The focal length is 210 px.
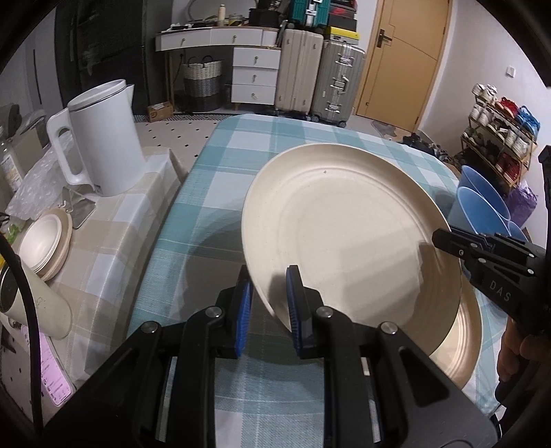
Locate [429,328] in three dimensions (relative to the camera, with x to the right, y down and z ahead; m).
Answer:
(0.128, 0.090, 0.114)

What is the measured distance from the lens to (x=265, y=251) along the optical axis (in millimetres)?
144

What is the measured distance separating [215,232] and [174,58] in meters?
2.23

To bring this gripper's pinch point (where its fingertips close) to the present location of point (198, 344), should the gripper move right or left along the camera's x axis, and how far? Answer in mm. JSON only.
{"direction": "left", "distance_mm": 23}

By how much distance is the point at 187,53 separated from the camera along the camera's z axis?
4.987 ft

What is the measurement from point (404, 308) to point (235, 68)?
1.95m

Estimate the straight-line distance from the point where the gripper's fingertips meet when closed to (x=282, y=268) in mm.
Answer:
14

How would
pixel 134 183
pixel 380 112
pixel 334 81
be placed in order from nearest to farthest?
pixel 134 183 < pixel 334 81 < pixel 380 112

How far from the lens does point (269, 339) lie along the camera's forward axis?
0.19m

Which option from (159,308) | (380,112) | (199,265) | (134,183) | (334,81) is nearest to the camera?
(159,308)

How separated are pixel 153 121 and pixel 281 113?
122.9 centimetres

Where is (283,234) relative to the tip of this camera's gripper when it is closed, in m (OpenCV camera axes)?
(0.012, -0.020, 0.030)

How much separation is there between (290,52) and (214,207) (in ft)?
5.71

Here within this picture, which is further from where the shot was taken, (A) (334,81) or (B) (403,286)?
(A) (334,81)

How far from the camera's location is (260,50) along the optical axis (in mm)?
1370

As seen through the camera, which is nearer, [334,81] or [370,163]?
[370,163]

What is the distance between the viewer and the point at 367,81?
1867 mm

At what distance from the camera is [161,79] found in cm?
165.5

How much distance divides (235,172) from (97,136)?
315 mm

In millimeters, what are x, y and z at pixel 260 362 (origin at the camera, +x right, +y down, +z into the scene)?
(-8, 143, 168)

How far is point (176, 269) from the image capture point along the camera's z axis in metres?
0.23

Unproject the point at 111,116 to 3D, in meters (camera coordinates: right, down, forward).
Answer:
(-0.323, -0.203, 0.308)

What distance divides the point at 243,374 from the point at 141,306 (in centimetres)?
13.0

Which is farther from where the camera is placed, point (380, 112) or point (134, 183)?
point (380, 112)

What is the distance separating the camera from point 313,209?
0.594 feet

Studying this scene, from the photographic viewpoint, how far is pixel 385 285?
0.15m

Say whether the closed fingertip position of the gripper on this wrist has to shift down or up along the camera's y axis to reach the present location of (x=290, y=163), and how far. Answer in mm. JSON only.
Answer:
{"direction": "up", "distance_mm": 81}
